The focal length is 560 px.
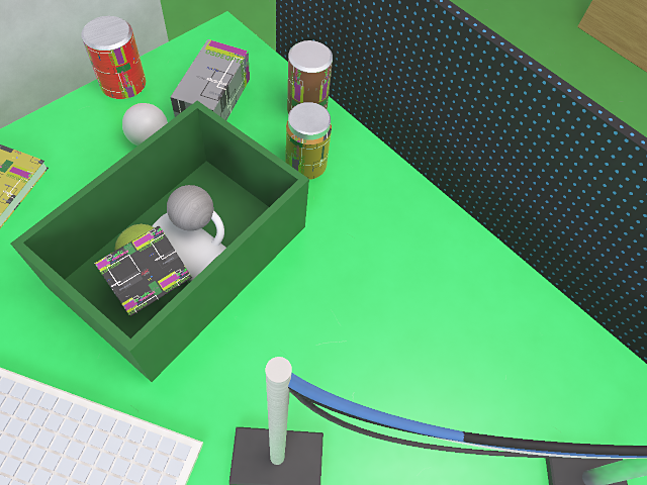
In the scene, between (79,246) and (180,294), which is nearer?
(180,294)

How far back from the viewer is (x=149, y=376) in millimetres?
680

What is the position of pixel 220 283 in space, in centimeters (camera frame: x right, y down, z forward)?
(-12.6, 5.0, 68.9)

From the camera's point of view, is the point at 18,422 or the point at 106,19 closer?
the point at 18,422

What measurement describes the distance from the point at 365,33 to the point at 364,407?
0.750 metres

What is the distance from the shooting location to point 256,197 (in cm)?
84.2

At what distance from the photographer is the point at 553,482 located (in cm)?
66.3

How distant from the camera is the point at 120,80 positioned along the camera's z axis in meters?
0.880

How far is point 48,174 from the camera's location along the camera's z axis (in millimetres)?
838

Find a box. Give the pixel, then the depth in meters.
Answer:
(144, 270), 0.647 meters

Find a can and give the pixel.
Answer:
(114, 57)

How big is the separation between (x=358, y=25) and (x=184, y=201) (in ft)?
1.705

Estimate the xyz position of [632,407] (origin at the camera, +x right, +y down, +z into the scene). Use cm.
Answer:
(40.1, 21.5, 72.8)

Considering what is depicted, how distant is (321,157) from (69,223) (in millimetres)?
354

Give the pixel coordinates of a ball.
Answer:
(190,207)

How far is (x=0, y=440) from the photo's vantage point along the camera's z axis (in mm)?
638

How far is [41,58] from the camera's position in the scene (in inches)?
45.41

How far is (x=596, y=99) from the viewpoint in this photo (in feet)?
7.131

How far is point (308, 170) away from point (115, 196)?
0.904 ft
